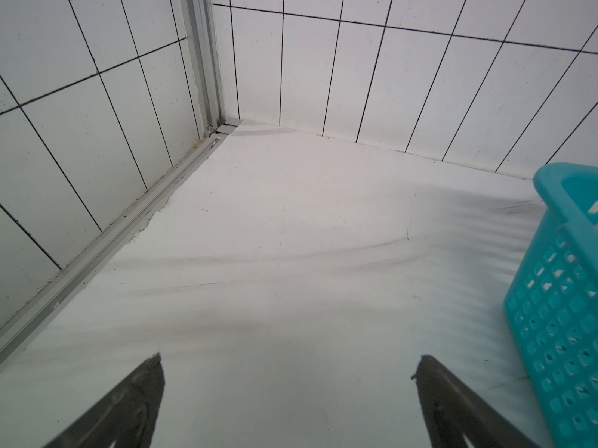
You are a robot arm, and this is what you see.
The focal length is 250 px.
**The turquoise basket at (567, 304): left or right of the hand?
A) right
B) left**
A)

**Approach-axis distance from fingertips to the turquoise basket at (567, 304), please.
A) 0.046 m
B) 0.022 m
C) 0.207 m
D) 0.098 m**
A)

